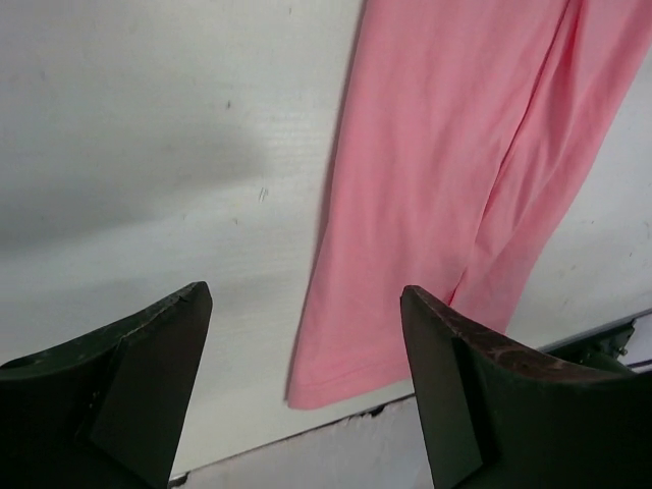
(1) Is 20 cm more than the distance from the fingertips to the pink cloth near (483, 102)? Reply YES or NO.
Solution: YES
